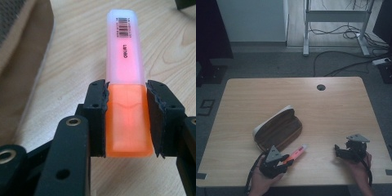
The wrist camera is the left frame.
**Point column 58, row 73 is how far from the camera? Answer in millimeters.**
161 mm

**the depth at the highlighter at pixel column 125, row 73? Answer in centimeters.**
10.1 cm

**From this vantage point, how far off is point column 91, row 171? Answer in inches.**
4.7 in

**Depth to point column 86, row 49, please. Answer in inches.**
7.1 in

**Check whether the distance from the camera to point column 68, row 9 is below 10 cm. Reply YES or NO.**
NO

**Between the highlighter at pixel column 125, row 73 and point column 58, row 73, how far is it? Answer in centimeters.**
7.9 cm

